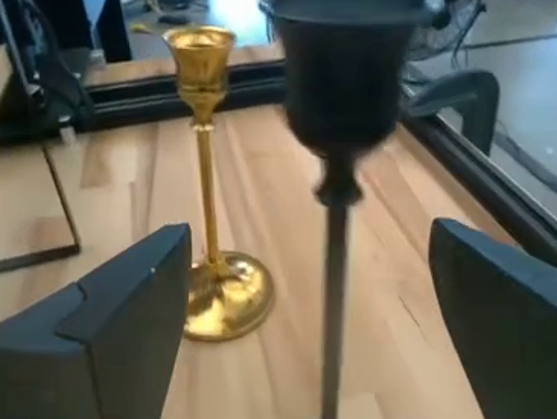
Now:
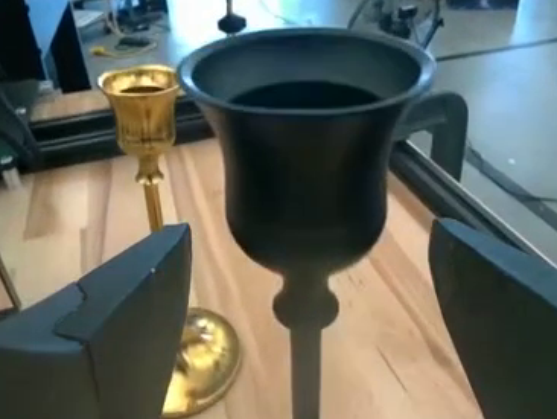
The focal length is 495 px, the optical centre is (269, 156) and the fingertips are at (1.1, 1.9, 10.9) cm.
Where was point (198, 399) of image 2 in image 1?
[233, 327]
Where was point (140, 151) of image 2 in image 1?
[196, 99]
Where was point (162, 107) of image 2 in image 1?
[217, 60]
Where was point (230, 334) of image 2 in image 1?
[264, 276]
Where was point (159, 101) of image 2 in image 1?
[214, 55]
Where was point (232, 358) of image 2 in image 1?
[264, 297]
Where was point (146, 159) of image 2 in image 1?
[201, 107]
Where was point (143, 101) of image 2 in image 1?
[201, 54]
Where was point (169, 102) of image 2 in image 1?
[223, 57]
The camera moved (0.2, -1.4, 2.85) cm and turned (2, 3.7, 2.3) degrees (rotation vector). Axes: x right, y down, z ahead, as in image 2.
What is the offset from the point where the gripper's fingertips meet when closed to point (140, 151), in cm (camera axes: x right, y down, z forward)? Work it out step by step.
Same point in image 1: (196, 99)
Lens distortion: small
Corrected for the turn = (196, 99) rotated by (-2, -3.7, -2.3) degrees = (161, 120)
Disparity in y = 120 - 151 = -31 px
Pixels from centre = 120 - 156 = -36 px
Depth = (focal length * move down - pixels from centre * move ahead) / disparity = (495 * (-1.4) - (-36) * 2.85) / (-31) = (-693 - (-102.6)) / (-31) = -590.4 / (-31) = 19.0 cm
Right of the camera = (x - centre x) * depth / focal length = (140 - 269) * 19.0 / 495 = -5.0 cm
Down from the camera = (y - centre y) * depth / focal length = (151 - 156) * 19.0 / 495 = -0.2 cm
Offset = (right, down, depth) - fingertips = (-5.0, -0.2, 19.0) - (1.1, 1.9, 10.9) = (-6.1, -2.1, 8.1) cm
If I closed now, would that point be between the fingertips? no
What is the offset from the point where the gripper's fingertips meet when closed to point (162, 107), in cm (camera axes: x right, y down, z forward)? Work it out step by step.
Same point in image 1: (217, 60)
Lens distortion: small
Corrected for the turn = (217, 60) rotated by (-2, -3.7, -2.3) degrees = (181, 80)
Disparity in y = 80 - 107 = -27 px
Pixels from centre = 80 - 156 = -76 px
Depth = (focal length * move down - pixels from centre * move ahead) / disparity = (495 * (-1.4) - (-76) * 2.85) / (-27) = (-693 - (-216.6)) / (-27) = -476.4 / (-27) = 17.6 cm
Right of the camera = (x - centre x) * depth / focal length = (162 - 269) * 17.6 / 495 = -3.8 cm
Down from the camera = (y - centre y) * depth / focal length = (107 - 156) * 17.6 / 495 = -1.7 cm
Offset = (right, down, depth) - fingertips = (-3.8, -1.7, 17.6) - (1.1, 1.9, 10.9) = (-4.9, -3.6, 6.7) cm
If I closed now, would that point be between the fingertips? no
